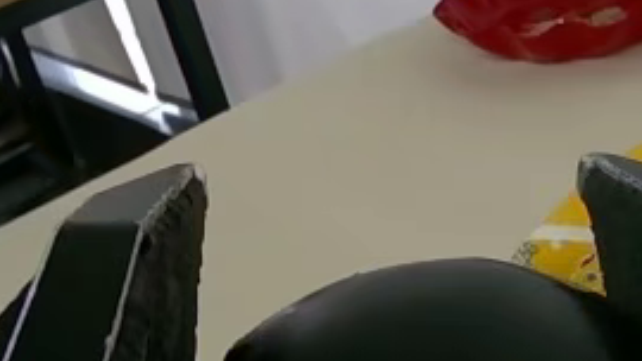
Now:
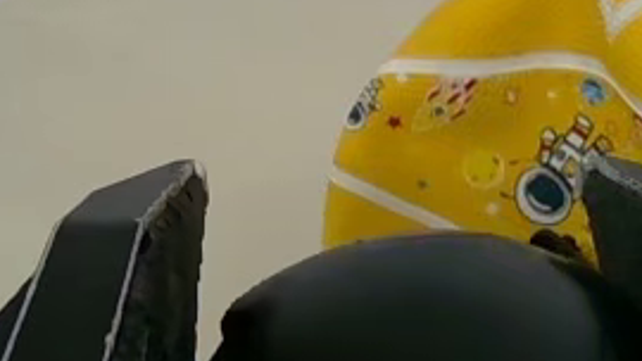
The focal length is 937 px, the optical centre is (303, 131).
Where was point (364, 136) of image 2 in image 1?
hidden
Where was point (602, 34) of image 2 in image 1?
out of view
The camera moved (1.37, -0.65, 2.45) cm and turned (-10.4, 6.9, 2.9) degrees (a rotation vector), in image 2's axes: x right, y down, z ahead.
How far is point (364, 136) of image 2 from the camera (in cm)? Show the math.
Match in image 1: hidden, so can't triangulate
Depth: about 28.9 cm
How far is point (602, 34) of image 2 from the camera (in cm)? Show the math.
Match in image 1: out of view, so can't triangulate
Depth: about 25.7 cm
